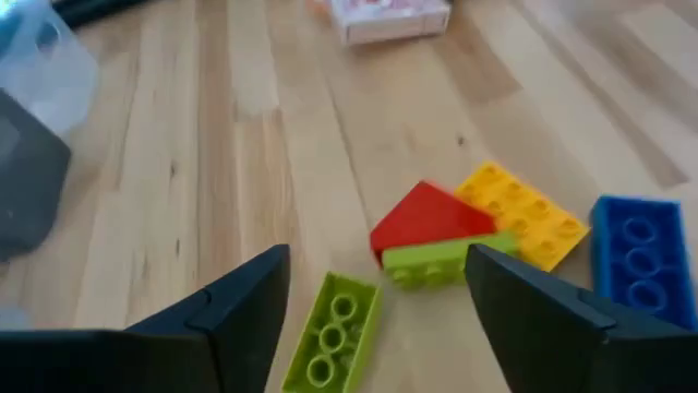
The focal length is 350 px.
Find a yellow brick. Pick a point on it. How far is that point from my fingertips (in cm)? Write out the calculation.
Where the fingertips would meet: pixel (384, 261), depth: about 11.0 cm
Yellow brick: pixel (549, 230), depth: about 17.6 cm
Forward = object depth - fingertip depth = 17.6 - 11.0 = 6.6 cm
Right of the fingertips: about 8.9 cm
Down from the fingertips: about -0.3 cm
Total distance = sqrt(forward^2 + right^2 + down^2) = sqrt(6.6^2 + 8.9^2 + (-0.3)^2) = 11.1 cm
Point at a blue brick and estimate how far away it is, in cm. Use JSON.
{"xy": [638, 243], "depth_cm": 16.2}
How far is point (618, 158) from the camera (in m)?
0.20
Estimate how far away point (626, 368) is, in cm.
5.3
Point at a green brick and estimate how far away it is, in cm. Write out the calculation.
Pixel: (335, 345)
Edges: (304, 329), (369, 353)
Size in pixels = sqrt((369 - 304)^2 + (353 - 329)^2) = 69 px
True size: about 3.5 cm
Distance from the camera = focal length * true size / size in pixels = 350 * 3.5 / 69 = 17.8 cm
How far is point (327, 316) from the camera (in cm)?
18.8
